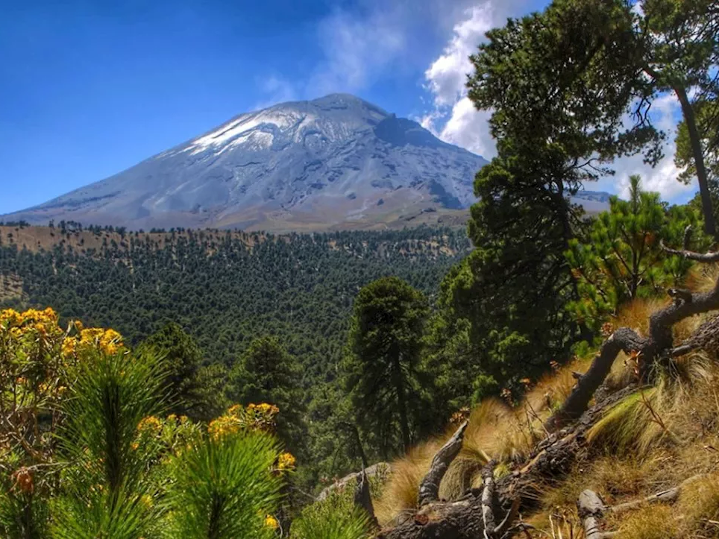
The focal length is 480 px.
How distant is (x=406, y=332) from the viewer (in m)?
20.2

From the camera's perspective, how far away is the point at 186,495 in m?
1.50

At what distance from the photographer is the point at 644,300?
5027mm

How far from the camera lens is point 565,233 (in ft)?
42.7

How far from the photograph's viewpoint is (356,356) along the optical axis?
2139cm

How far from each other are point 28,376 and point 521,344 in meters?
12.7

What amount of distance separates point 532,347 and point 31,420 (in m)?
13.0

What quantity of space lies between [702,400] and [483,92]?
7.72 meters

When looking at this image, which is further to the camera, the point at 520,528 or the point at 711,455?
the point at 520,528

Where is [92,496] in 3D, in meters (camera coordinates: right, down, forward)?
(-0.91, 0.78, 1.70)

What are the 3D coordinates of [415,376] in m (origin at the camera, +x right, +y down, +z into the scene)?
(2.50, 4.73, 21.03)

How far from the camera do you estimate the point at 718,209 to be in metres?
13.2

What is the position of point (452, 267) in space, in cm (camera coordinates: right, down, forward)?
(393, -9, 1980)

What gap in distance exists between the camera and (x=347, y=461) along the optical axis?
3354 centimetres

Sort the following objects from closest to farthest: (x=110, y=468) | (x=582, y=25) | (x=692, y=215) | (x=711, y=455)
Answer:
(x=110, y=468) → (x=711, y=455) → (x=692, y=215) → (x=582, y=25)

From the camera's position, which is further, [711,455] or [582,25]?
[582,25]

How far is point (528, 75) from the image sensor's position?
876 cm

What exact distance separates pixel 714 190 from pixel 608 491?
1584 centimetres

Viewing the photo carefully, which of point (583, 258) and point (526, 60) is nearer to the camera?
point (583, 258)

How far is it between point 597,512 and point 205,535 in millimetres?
2087

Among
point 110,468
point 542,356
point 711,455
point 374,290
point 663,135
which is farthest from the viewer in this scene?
point 374,290

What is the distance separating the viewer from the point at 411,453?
5.87 metres

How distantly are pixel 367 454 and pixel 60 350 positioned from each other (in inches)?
1325
